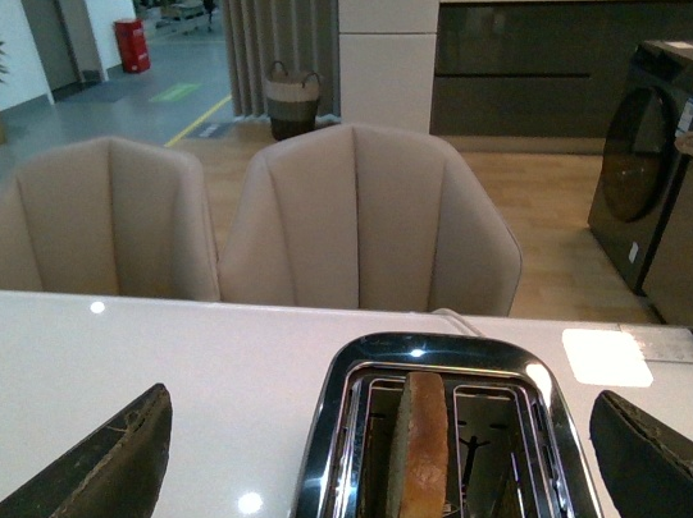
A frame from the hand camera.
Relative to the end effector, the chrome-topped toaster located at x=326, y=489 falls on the left.
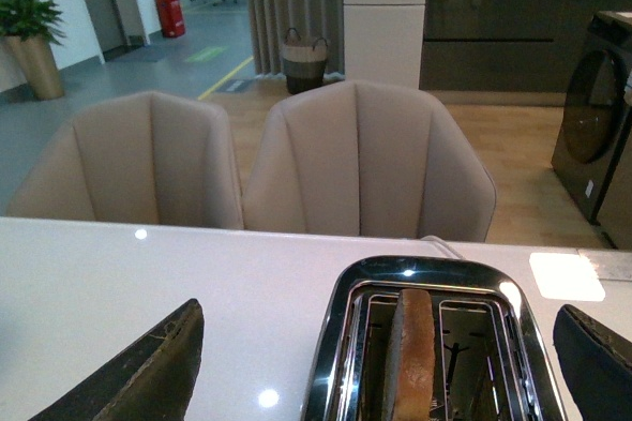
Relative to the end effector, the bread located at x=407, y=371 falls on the right.
